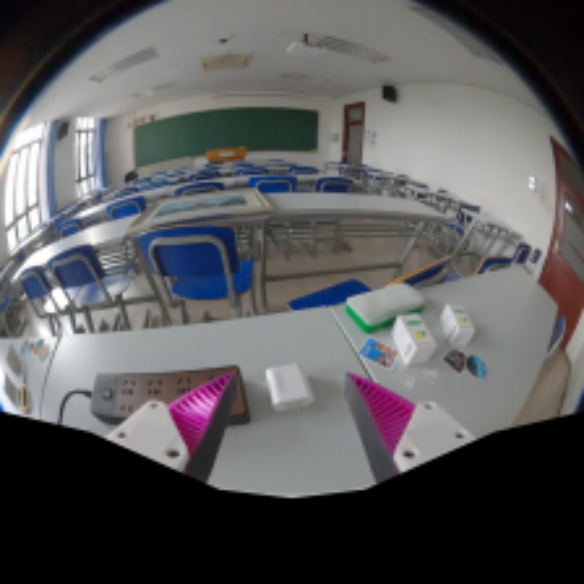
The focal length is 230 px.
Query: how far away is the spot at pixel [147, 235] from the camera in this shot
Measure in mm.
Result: 665
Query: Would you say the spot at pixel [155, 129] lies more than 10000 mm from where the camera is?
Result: No.
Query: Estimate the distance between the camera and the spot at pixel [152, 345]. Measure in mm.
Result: 320
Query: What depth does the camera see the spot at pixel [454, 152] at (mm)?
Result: 2497
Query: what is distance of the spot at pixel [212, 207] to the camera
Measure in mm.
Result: 921
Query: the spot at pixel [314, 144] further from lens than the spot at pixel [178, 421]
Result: Yes.
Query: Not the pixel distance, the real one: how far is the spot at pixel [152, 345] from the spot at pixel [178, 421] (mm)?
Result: 304
